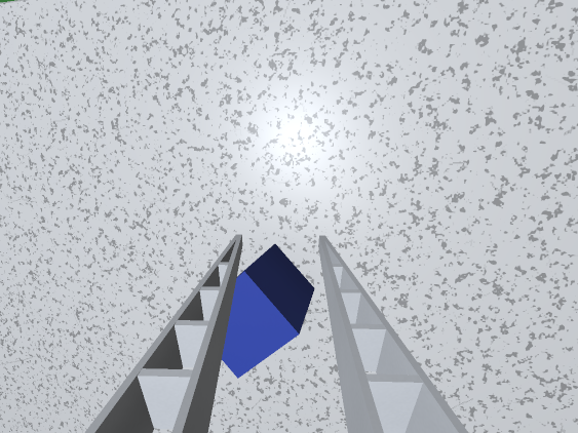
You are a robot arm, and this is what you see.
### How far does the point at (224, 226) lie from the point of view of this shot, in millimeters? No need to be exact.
About 190 mm from the camera.

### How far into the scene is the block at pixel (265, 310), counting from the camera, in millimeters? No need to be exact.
The block at pixel (265, 310) sits about 133 mm away.

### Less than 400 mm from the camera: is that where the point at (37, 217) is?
Yes

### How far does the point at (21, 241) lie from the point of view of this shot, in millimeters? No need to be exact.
I'd say 228 mm.

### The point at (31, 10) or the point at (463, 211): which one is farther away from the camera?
The point at (31, 10) is further away.

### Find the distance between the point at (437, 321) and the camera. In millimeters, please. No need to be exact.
172 mm, roughly.

